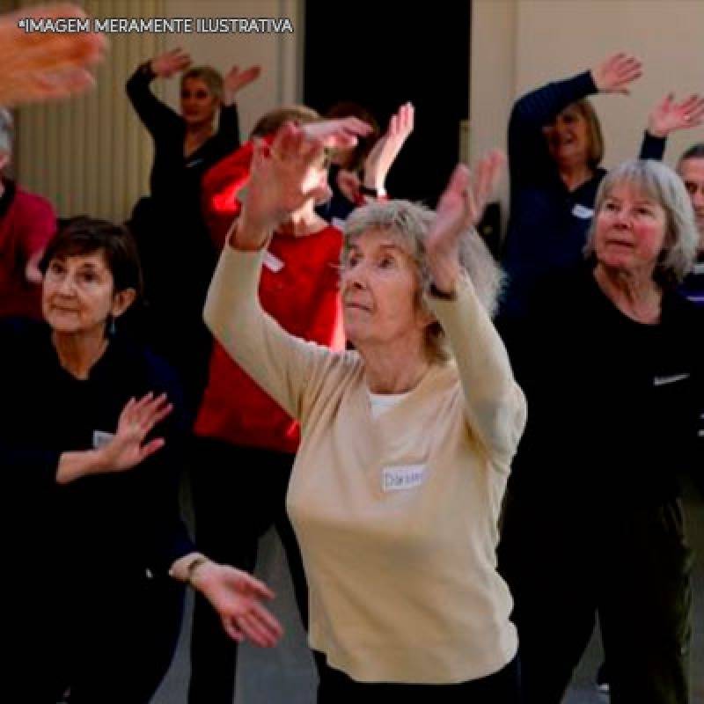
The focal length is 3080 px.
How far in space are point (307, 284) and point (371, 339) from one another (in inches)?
95.5

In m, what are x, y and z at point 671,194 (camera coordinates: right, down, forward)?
(0.71, -0.35, 6.80)

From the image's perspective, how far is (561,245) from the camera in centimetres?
936

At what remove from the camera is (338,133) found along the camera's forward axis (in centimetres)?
495

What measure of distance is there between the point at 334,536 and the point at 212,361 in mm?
2947

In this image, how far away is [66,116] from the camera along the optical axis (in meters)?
15.3

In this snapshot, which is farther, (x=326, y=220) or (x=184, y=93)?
(x=184, y=93)

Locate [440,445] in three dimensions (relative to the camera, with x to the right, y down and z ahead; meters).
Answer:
(0.15, 0.16, 5.22)

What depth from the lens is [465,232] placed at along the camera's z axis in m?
5.23

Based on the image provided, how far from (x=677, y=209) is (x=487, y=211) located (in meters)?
6.97

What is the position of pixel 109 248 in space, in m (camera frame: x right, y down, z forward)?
(-0.52, -0.22, 6.66)

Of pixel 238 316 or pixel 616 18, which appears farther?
pixel 616 18

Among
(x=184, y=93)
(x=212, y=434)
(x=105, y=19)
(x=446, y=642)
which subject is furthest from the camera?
(x=105, y=19)

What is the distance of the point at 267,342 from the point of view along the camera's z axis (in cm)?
559

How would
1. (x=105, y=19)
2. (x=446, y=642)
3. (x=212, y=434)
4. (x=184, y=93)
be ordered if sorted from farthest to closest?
(x=105, y=19), (x=184, y=93), (x=212, y=434), (x=446, y=642)

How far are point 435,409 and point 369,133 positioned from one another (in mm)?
593

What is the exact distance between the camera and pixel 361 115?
10.8 m

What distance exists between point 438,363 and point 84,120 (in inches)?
390

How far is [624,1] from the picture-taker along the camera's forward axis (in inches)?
532

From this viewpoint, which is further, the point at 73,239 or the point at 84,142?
the point at 84,142

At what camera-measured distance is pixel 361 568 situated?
517 centimetres

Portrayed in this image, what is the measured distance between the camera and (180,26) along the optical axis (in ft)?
48.0

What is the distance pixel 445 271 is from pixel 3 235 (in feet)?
14.9
